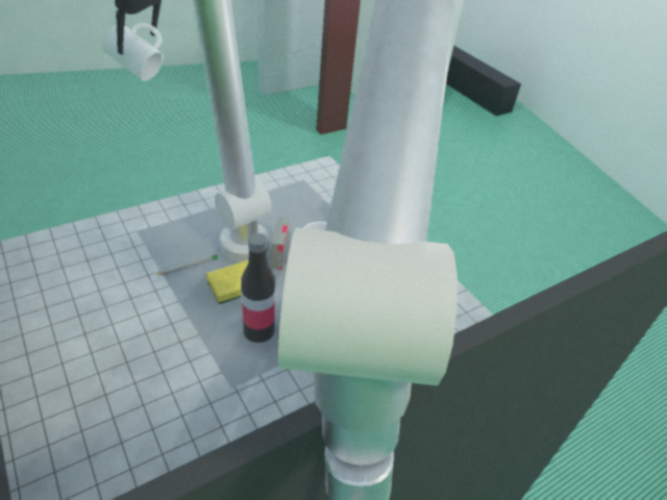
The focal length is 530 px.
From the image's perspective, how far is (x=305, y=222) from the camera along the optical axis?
1264 millimetres

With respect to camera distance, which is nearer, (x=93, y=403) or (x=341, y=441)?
(x=341, y=441)

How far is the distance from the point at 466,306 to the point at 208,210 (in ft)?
2.064

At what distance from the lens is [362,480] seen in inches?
12.83

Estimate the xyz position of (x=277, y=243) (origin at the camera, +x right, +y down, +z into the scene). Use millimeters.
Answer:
(-114, -14, 1091)

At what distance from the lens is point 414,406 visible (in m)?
0.487

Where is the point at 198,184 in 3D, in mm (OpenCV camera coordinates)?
(-711, -343, 2813)

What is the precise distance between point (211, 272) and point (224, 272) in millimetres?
27

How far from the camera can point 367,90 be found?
0.333m

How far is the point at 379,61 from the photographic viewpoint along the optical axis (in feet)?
1.112

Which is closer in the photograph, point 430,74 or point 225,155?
point 430,74

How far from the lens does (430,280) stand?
0.259 metres

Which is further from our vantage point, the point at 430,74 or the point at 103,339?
the point at 103,339

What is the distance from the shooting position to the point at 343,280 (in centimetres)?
25.7

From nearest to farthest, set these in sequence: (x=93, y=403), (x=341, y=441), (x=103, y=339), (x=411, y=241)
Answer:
(x=411, y=241), (x=341, y=441), (x=93, y=403), (x=103, y=339)

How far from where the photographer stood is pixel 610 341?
2.387 ft

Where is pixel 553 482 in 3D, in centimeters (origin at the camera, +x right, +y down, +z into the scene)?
(72.7, 76.9, 176.2)

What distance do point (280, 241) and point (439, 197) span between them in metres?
1.954

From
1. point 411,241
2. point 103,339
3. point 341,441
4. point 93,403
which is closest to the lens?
point 411,241

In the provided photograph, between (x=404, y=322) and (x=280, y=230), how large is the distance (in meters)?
0.882

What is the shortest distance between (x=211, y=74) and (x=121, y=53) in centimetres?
38.9

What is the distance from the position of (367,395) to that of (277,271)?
0.859 m

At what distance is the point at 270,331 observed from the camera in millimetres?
988
